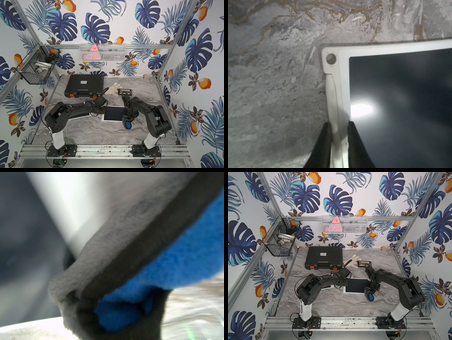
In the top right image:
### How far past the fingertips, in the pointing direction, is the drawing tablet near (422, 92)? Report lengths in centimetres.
1.7cm.

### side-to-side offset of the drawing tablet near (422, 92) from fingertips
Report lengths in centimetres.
7.4cm right, roughly.

